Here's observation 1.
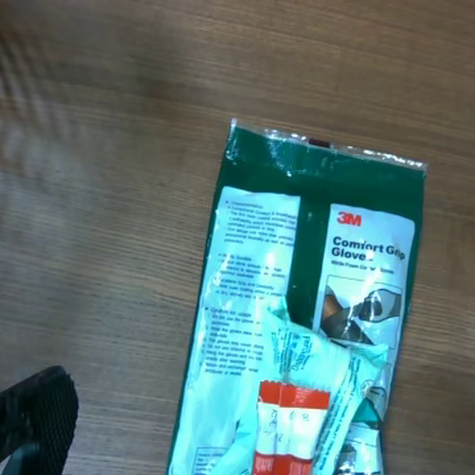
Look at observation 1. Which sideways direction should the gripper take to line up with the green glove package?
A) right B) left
A) right
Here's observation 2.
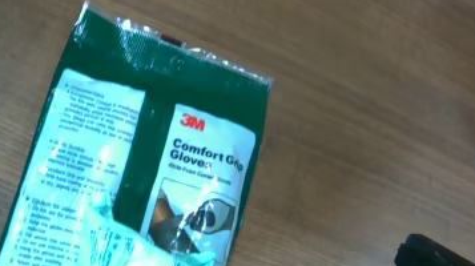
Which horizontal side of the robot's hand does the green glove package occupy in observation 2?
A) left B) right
A) left
